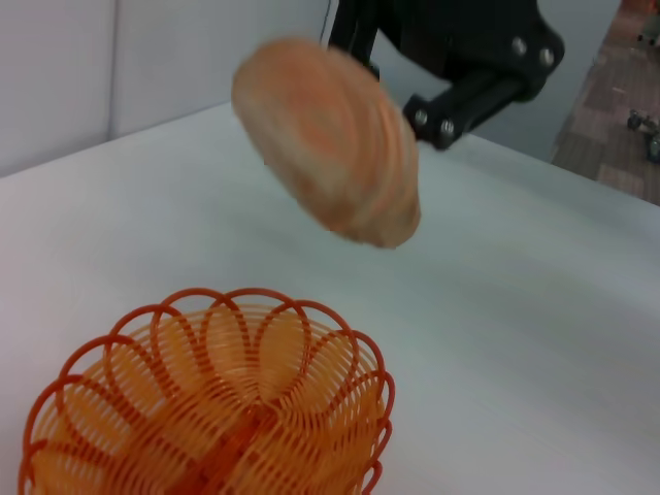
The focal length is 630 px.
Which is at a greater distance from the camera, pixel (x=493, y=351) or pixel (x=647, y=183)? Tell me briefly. Looks like pixel (x=647, y=183).
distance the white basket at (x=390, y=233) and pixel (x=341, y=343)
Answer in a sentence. I can't spot any white basket.
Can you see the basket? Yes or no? Yes.
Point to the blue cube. I can't tell, because I don't see any blue cube.
